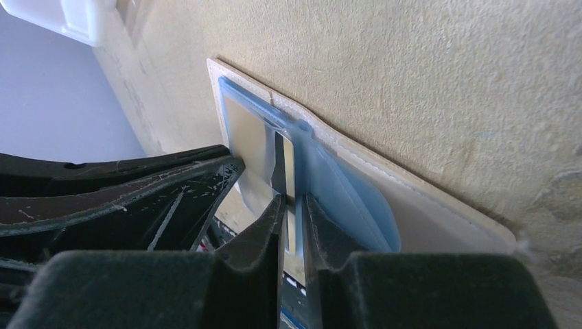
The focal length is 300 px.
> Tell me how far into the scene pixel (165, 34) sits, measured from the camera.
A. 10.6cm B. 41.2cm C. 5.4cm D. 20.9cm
D
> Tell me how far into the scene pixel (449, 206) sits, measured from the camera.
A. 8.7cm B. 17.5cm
A
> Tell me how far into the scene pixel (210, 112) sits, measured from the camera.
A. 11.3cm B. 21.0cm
B
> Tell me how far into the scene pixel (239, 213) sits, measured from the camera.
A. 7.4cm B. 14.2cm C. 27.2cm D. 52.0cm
C
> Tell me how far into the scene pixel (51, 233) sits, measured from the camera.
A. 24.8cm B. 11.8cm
B
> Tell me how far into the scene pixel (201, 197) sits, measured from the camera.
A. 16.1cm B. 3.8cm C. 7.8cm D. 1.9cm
A
